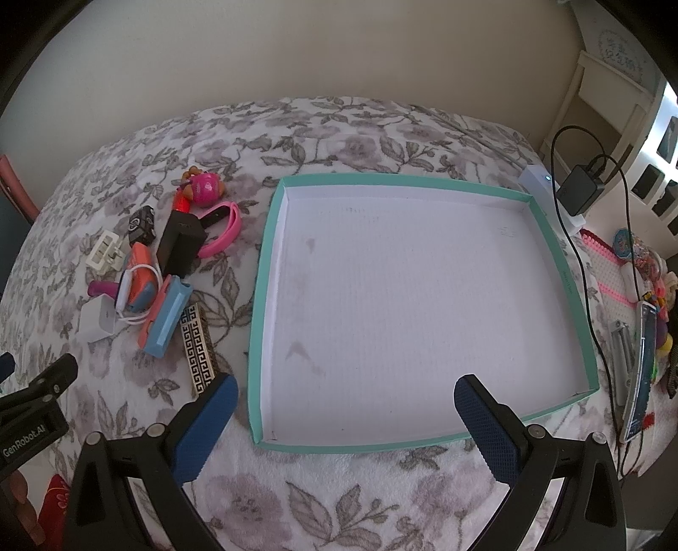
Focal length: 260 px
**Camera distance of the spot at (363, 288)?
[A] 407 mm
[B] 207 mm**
[B] 207 mm

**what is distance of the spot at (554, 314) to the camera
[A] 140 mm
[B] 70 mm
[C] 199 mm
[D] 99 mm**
[C] 199 mm

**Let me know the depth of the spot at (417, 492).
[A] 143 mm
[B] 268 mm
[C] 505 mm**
[A] 143 mm

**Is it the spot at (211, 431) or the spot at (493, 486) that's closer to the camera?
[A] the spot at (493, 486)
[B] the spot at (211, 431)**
[B] the spot at (211, 431)

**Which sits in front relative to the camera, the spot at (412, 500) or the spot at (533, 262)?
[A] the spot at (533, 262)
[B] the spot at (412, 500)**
[B] the spot at (412, 500)

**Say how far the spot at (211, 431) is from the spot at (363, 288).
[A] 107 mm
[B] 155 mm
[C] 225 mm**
[B] 155 mm

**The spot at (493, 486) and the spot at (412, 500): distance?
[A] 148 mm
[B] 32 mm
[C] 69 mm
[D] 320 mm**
[C] 69 mm

